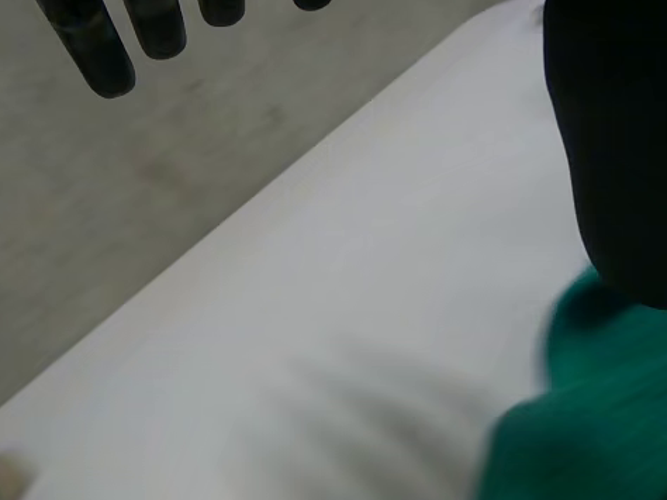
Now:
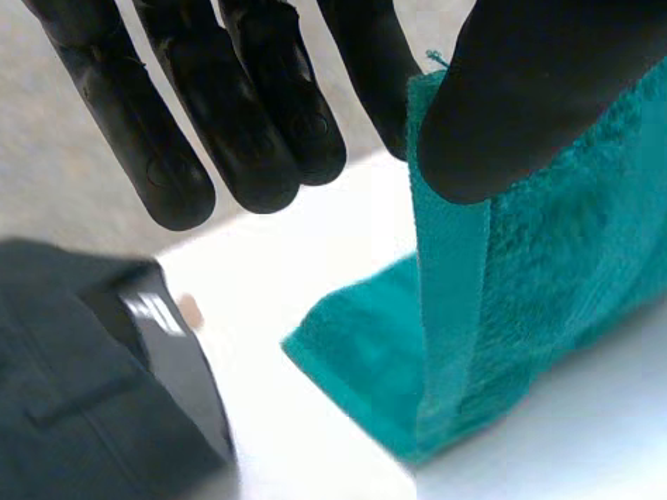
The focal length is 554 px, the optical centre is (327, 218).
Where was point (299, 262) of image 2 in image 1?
[105, 395]
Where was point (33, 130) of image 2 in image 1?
out of view
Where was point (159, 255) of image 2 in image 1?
out of view
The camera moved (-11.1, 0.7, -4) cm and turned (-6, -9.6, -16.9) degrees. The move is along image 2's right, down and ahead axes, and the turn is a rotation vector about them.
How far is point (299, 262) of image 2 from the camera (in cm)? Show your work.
Same point in image 1: (105, 395)
Lens distortion: small
Without the rotation = (105, 395) rotated by (6, 9.6, 16.9) degrees = (179, 273)
Shift in x = 179 - 299 = -120 px
Pixels from centre = 179 - 327 = -148 px
Depth = (focal length × move right - pixels from centre × move ahead) / shift = (554 × (-11.1) - (-148) × (-4)) / (-120) = (-6149.4 - 592) / (-120) = -6741.4 / (-120) = 56.2 cm
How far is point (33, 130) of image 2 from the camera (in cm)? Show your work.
Same point in image 1: out of view, so can't triangulate
Estimated depth ≈ 64.2 cm
